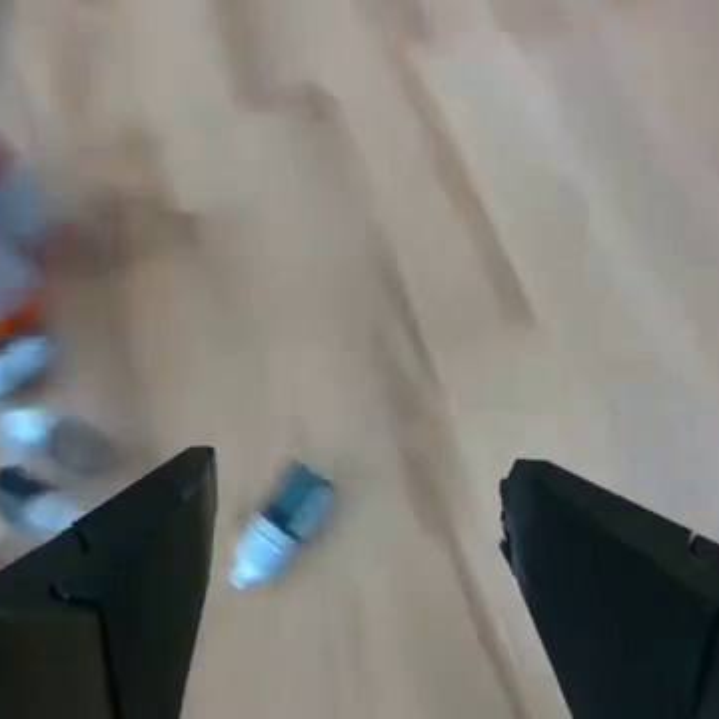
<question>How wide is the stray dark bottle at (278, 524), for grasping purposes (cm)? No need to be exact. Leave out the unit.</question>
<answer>2</answer>
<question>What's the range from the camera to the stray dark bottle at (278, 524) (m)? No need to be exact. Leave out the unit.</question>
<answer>0.23</answer>
